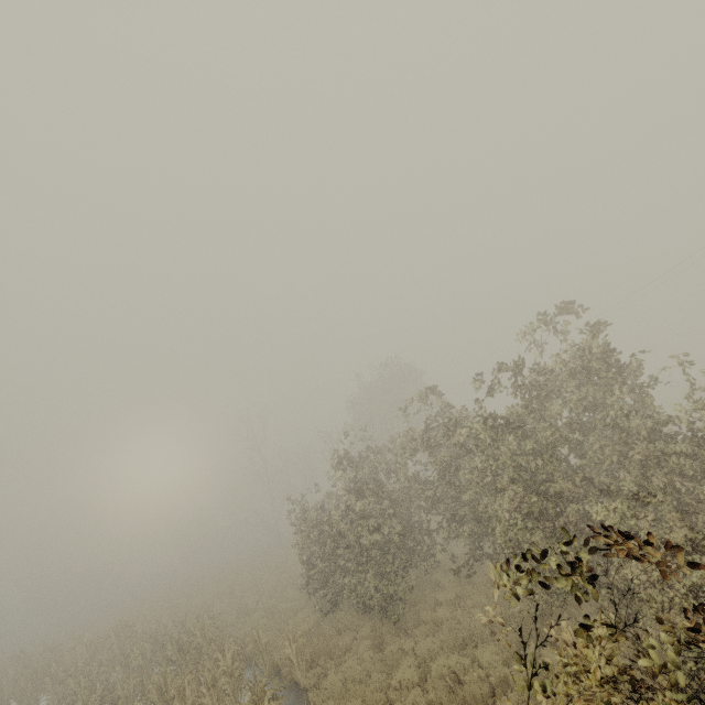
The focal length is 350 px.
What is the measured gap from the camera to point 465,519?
12812mm

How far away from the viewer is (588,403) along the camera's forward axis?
395 inches

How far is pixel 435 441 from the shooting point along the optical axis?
43.8 ft

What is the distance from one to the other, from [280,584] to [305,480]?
2051cm

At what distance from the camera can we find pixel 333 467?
16797 millimetres

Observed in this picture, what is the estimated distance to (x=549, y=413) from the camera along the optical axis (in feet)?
32.0

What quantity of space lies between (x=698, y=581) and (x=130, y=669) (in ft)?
64.9

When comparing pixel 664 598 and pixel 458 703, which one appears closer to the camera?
pixel 664 598

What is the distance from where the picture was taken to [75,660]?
60.5 ft

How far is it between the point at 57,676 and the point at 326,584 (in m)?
14.9

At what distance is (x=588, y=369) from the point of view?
373 inches

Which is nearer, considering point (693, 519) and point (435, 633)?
point (693, 519)

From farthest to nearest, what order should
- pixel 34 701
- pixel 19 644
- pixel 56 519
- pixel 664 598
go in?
pixel 56 519 → pixel 19 644 → pixel 34 701 → pixel 664 598

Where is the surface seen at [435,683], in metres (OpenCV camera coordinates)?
(1.93, 7.70, 8.20)

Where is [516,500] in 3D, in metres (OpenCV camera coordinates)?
(4.02, 3.64, 8.66)

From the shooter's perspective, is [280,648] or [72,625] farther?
[72,625]

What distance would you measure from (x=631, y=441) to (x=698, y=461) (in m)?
1.20

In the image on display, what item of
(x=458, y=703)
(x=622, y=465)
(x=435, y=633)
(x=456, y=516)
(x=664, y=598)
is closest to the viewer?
(x=664, y=598)

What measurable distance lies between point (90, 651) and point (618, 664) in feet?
88.9
